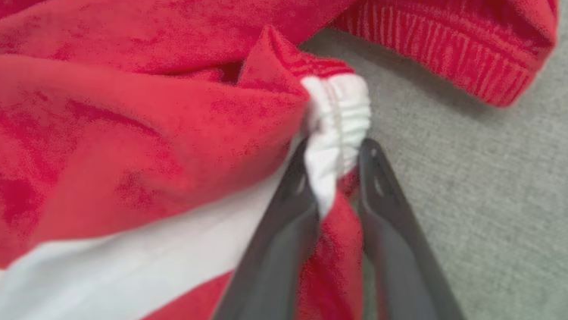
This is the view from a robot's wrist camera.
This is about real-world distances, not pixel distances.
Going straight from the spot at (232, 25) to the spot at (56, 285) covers 3 inches.
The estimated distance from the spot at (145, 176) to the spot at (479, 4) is 4 inches.
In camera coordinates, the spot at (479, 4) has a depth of 3 inches.
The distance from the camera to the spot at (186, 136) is 4 inches.
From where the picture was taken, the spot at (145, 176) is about 4 inches away.
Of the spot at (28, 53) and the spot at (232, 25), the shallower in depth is the spot at (232, 25).
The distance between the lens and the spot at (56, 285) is 4 inches.
